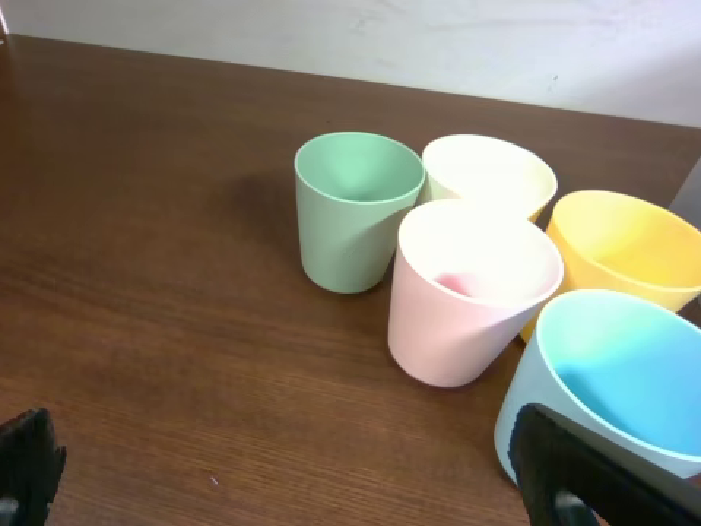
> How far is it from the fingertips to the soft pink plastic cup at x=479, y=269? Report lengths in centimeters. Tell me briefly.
It measures 20.8 centimeters.
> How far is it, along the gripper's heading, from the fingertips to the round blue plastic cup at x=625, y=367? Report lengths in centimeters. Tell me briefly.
Estimated 10.6 centimeters.
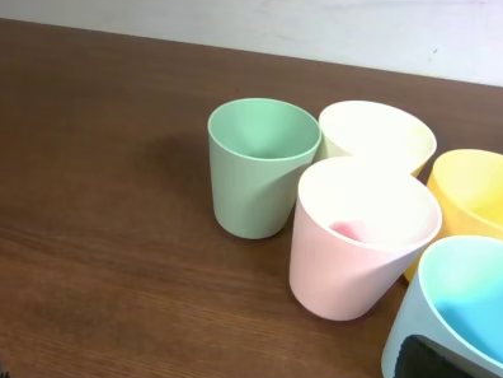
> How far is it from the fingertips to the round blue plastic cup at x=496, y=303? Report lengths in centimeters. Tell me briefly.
It measures 20.1 centimeters.
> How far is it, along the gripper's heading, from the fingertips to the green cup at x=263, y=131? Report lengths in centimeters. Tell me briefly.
Estimated 23.6 centimeters.
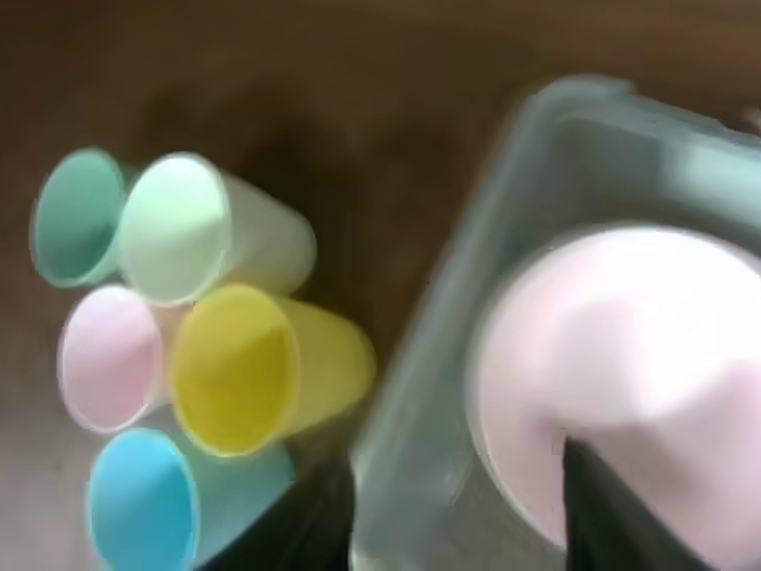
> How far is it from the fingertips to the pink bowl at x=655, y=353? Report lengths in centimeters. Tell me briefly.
It measures 12.4 centimeters.
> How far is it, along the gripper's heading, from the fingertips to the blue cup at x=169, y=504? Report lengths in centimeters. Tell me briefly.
Estimated 13.3 centimeters.
